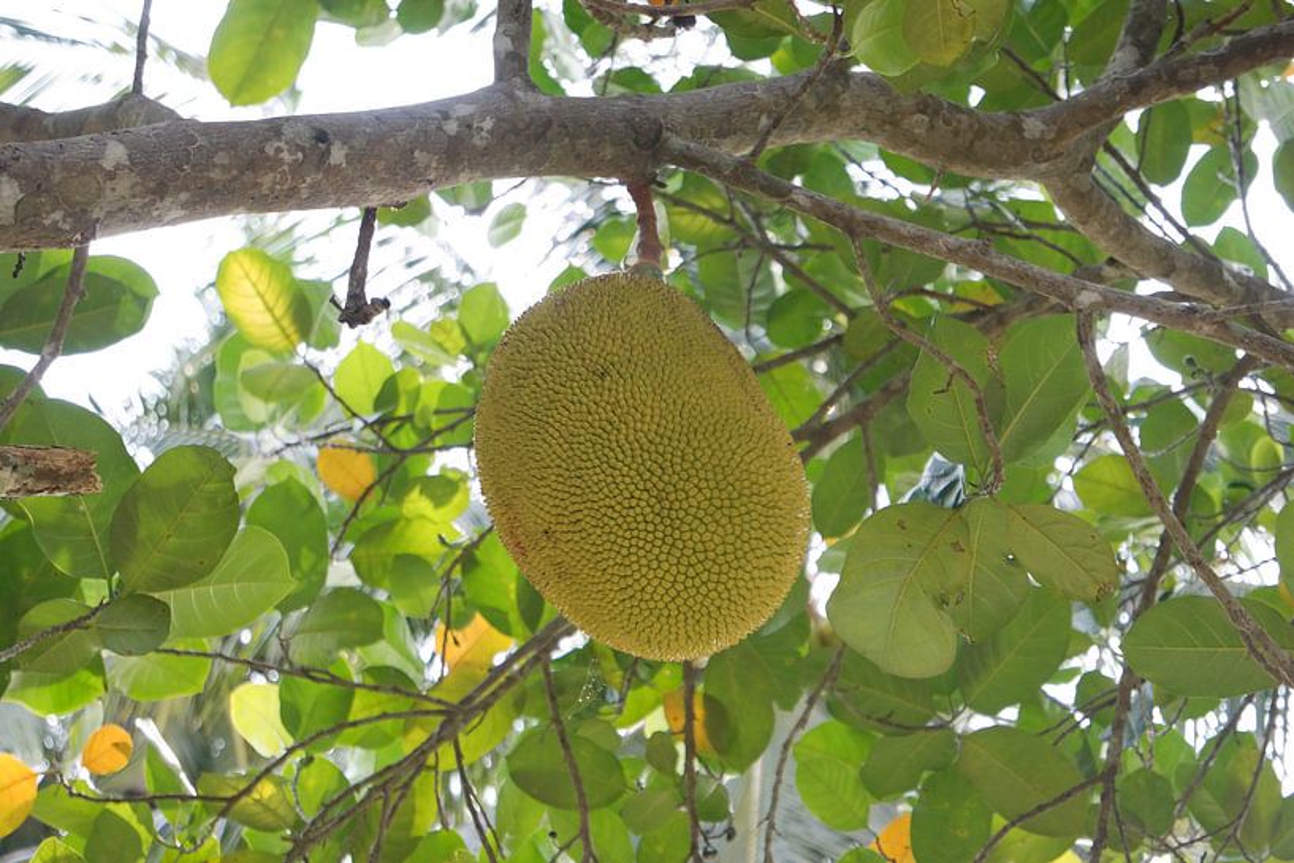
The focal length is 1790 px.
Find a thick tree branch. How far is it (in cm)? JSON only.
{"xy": [1153, 247], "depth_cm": 182.2}
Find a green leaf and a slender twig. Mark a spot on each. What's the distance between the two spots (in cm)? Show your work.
Green leaf: pixel (78, 512), depth ≈ 153.7 cm
Slender twig: pixel (1150, 594), depth ≈ 179.0 cm
Difference in the image plane ≈ 99.9 cm
Depth difference = 179.0 - 153.7 = 25.3 cm
Straight-line distance = sqrt(difference in the image plane^2 + depth difference^2) = sqrt(99.9^2 + 25.3^2) = 103.1 cm
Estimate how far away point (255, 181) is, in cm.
131.6
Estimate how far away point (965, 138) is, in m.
1.677
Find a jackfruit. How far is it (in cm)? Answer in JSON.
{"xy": [640, 469], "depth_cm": 149.7}
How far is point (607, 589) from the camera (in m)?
1.508
